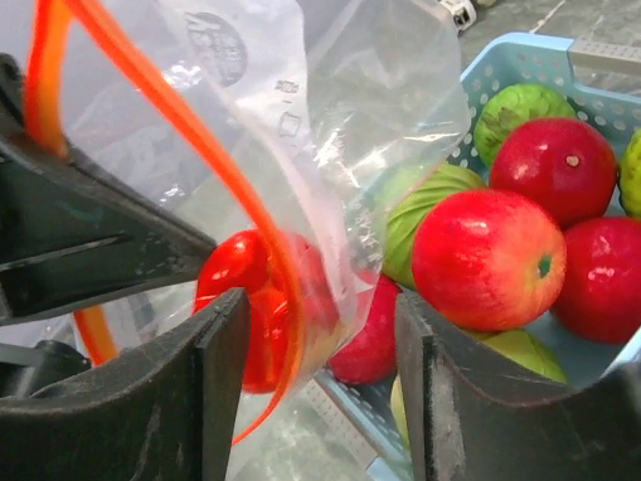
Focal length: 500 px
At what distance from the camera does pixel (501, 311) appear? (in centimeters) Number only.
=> 24.2
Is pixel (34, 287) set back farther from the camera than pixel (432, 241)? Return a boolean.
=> false
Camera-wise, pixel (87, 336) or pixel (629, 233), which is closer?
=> pixel (87, 336)
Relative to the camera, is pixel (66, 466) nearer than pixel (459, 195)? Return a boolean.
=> true
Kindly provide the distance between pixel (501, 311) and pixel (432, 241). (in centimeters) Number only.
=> 5.0
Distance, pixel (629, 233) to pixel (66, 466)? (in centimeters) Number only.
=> 28.3
